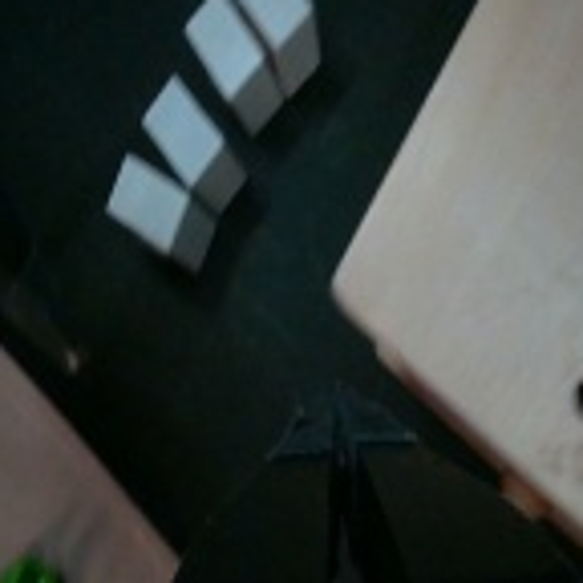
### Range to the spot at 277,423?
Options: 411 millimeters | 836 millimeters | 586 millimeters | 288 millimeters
288 millimeters

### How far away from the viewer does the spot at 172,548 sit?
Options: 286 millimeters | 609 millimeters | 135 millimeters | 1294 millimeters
286 millimeters

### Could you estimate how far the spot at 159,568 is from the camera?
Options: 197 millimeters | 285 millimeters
285 millimeters

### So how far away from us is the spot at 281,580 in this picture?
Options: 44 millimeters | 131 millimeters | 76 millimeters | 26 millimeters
76 millimeters

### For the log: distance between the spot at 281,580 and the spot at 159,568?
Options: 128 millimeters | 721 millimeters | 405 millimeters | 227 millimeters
227 millimeters

